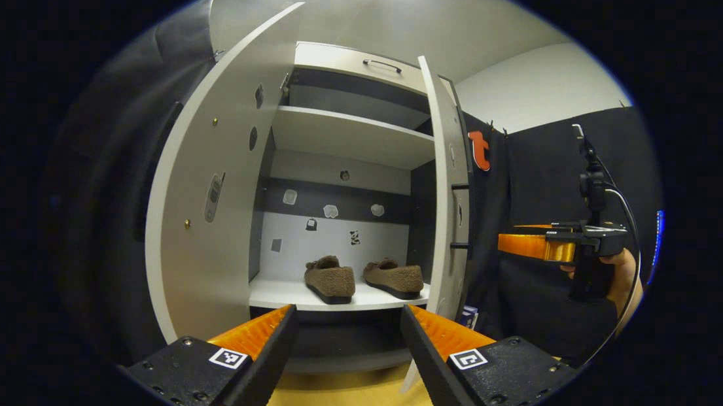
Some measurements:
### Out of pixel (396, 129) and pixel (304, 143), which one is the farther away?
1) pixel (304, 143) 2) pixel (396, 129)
1) pixel (304, 143)

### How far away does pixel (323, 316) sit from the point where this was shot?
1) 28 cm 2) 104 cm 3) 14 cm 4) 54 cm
4) 54 cm

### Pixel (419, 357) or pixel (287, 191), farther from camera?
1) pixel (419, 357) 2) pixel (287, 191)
2) pixel (287, 191)

